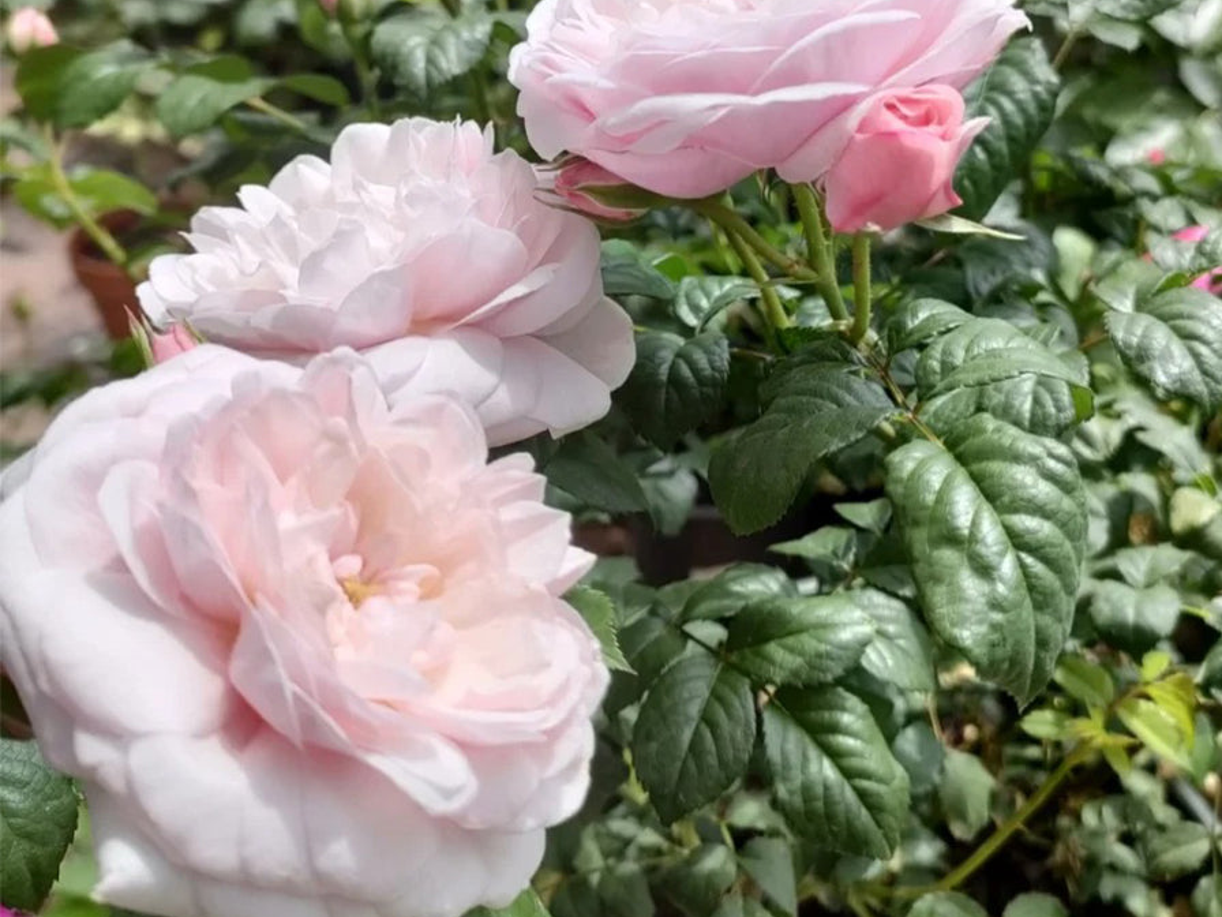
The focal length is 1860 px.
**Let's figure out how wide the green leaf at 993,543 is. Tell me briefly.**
About 3.4 cm.

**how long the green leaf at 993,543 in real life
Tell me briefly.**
5.4 cm or so.

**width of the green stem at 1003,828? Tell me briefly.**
That'd be about 0.5 cm.

